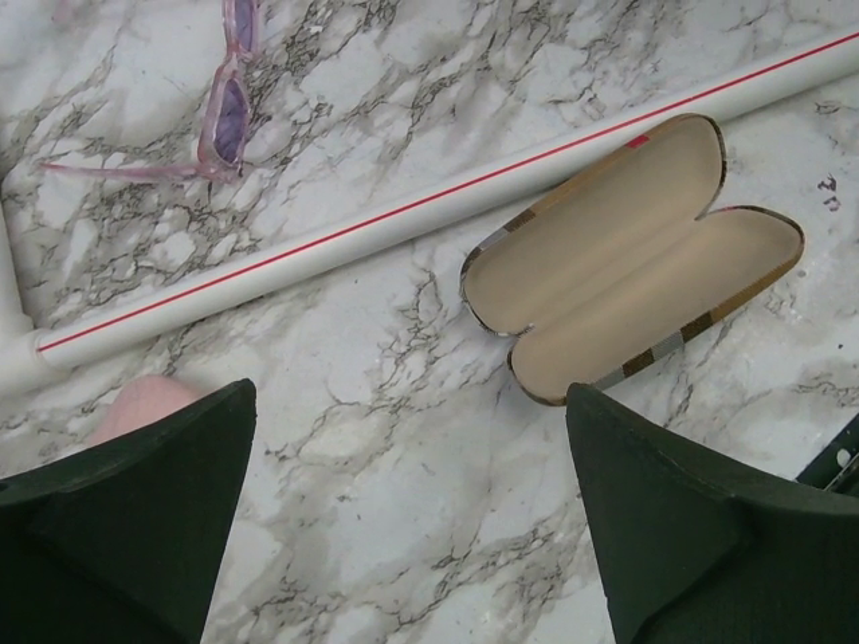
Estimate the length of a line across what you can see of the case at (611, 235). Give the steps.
Physical size ≈ 9.8 cm
Edges: (572, 178), (684, 342)
Apparent size = √((684 - 572)² + (342 - 178)²) = 199 px
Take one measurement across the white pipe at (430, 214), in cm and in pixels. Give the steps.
Physical size ≈ 2.3 cm
Edges: (422, 191), (436, 228)
Apparent size = √((436 - 422)² + (228 - 191)²) = 40 px
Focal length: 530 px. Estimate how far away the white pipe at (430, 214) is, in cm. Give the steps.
Depth = focal length × physical size / apparent size = 530 × 2.3 / 40 = 30.5 cm
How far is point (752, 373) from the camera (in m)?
0.29
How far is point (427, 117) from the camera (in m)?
0.33
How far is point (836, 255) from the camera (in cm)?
29.1
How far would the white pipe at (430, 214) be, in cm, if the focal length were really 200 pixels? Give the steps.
Depth = focal length × physical size / apparent size = 200 × 2.3 / 40 = 11.5 cm
